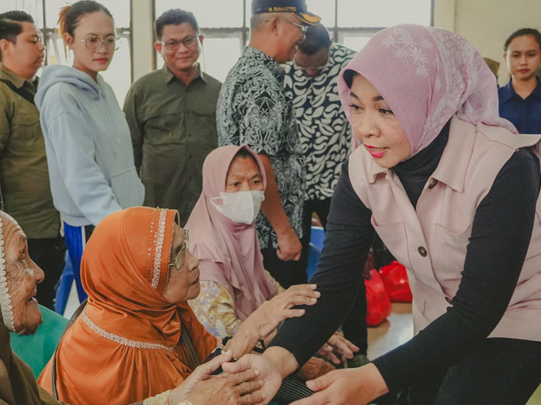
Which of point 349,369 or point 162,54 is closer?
point 349,369

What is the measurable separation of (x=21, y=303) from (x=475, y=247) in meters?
0.83

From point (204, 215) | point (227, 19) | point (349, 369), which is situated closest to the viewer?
point (349, 369)

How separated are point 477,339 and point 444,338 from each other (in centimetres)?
6

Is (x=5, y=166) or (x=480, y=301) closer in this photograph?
(x=480, y=301)

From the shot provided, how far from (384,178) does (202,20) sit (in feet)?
20.8

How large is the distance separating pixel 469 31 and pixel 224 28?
2614 mm

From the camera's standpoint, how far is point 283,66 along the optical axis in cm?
274

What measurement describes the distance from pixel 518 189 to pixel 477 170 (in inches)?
3.2

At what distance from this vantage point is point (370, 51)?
1.24 meters

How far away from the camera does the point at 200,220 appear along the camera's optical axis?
2.29m

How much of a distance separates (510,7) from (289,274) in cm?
536

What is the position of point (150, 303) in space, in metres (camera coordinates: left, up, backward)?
(0.30, -0.26, -1.68)

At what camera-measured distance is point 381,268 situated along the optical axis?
4655 millimetres

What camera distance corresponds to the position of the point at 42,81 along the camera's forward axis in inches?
101

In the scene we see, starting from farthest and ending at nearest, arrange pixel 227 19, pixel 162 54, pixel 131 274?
pixel 227 19 > pixel 162 54 > pixel 131 274

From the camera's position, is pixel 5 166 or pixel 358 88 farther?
pixel 5 166

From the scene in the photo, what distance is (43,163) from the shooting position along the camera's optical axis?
2.80 metres

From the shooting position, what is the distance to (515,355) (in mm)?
1273

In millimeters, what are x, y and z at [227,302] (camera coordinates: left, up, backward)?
(136, -318, -2091)

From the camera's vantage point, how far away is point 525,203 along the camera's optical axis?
1.20 meters

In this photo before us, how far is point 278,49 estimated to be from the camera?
252 cm

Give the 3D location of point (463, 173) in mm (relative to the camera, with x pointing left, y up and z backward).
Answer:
(-369, 56, -1252)
